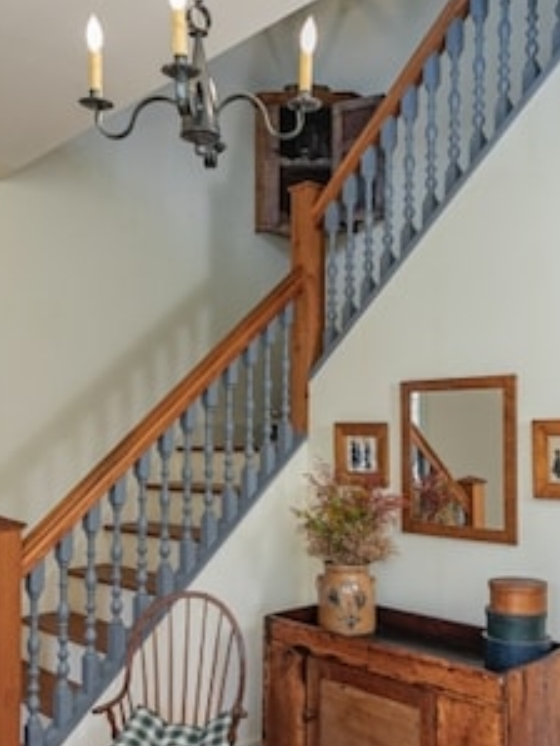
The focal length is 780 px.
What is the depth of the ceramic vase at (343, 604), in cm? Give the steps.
Opposite edges: (346, 565), (347, 636)
Actual size ≈ 25.8 cm
Size in pixels = √((347 − 346)² + (636 − 565)²) = 71 px
Distance from the camera = focal length × actual size ÷ size in pixels = 780 × 25.8 ÷ 71 = 283.4 cm
